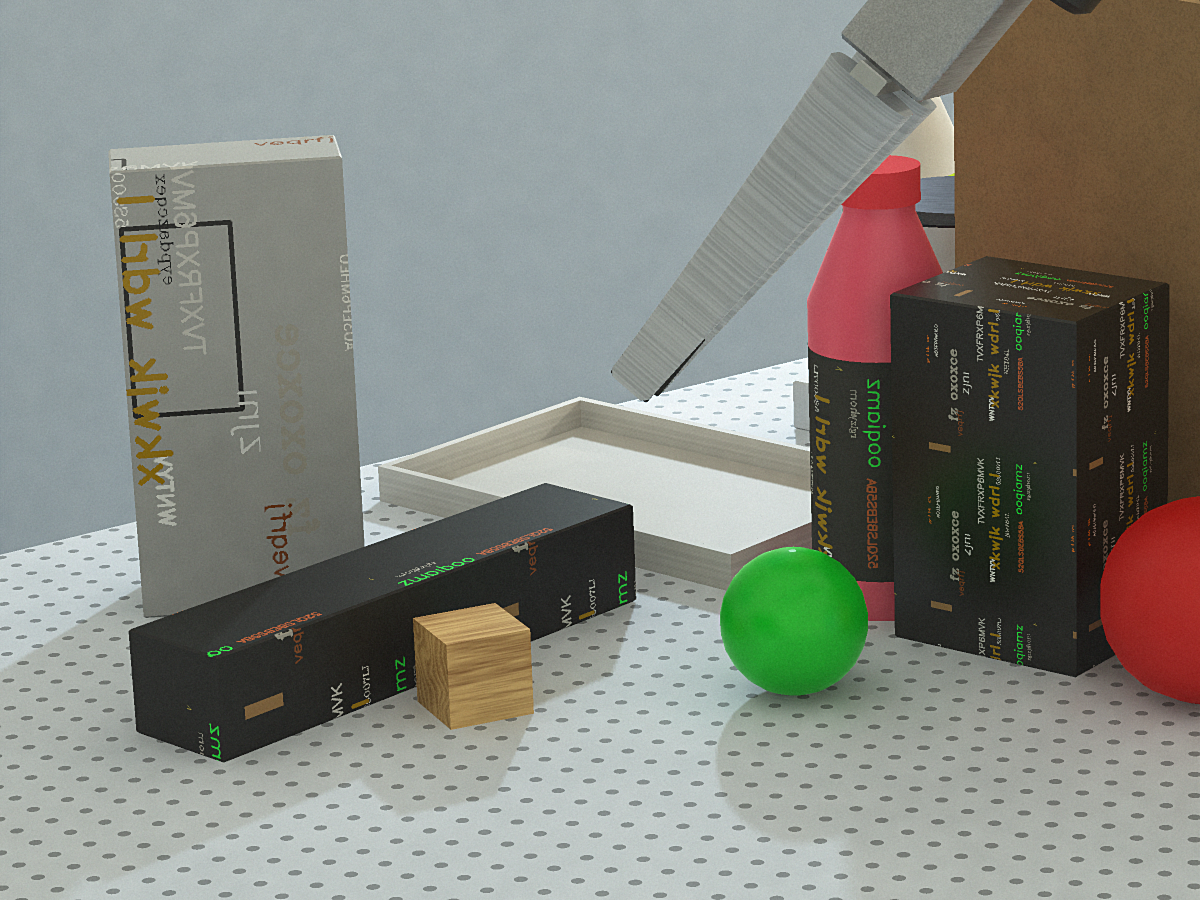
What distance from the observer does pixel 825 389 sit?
1.34m

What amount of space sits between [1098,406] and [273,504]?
31.2 centimetres

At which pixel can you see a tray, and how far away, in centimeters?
(636, 460), 154.6 centimeters

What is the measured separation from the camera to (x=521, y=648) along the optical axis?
1273 mm

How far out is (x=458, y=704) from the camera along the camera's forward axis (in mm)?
1269

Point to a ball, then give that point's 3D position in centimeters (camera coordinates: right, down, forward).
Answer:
(794, 621), at (6.6, 5.8, 126.1)

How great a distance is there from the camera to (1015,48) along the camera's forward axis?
1.39 meters

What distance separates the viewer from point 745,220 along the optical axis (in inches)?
44.16

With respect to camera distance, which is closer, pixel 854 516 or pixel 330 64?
pixel 854 516

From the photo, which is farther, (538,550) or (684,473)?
(684,473)

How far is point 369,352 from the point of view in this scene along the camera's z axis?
382.6 centimetres

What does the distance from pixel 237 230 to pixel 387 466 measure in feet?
0.61

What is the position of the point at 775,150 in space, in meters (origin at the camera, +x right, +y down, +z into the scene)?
(0.052, -0.089, 1.111)

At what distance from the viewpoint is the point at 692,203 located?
3.80m

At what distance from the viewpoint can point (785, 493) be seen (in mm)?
1496

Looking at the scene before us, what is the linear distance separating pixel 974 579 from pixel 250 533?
0.891 ft

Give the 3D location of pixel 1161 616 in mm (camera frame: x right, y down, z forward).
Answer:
(186, 55, 1236)

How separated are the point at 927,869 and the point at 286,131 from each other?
2680 mm

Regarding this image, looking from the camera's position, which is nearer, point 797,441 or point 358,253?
point 797,441
